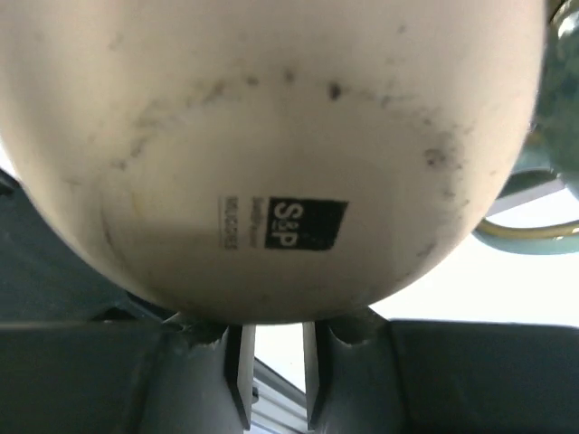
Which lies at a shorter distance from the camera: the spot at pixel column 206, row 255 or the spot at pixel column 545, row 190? the spot at pixel column 206, row 255
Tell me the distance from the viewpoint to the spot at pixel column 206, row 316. 7.5 cm
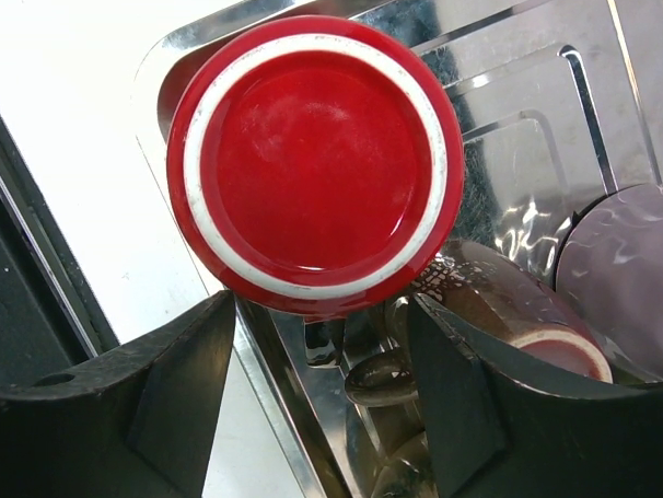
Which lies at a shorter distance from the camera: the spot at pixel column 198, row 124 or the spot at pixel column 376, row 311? the spot at pixel column 198, row 124
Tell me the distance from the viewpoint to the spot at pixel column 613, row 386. 7.0 cm
